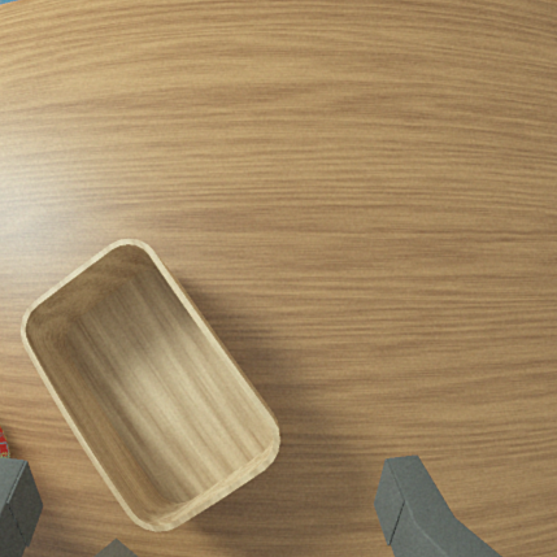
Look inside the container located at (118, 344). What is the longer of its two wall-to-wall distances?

approximately 119 mm

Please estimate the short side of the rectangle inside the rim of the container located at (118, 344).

approximately 73 mm

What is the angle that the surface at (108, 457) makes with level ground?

approximately 90°

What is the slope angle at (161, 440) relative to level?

approximately 0°

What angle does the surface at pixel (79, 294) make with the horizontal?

approximately 90°

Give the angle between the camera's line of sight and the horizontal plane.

approximately 76°

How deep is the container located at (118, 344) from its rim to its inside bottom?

approximately 47 mm

